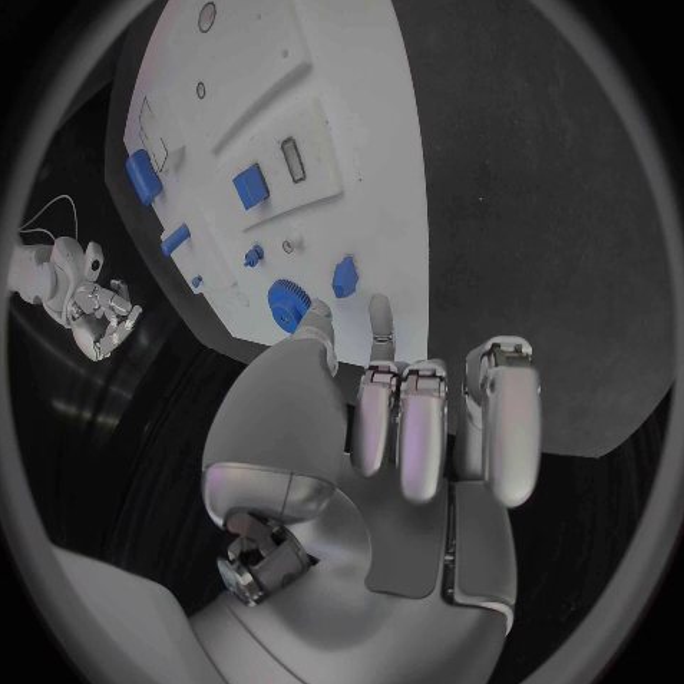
Depth reading at the spot at [343, 165] (millimeters)?

100

In this picture, how far from the camera is the gear near [290, 303] (millimeters)?

187

Which one is more distant from the lens: the spot at [227, 187] or the spot at [243, 178]?

spot at [227, 187]

I want to know how far the spot at [234, 145] is from the camera. Give it in millimeters.

109

So how far away from us is the spot at [296, 286] in this picture (millimeters)?

186

What's the depth of the spot at [233, 194] in this frame (millimeters)?

133

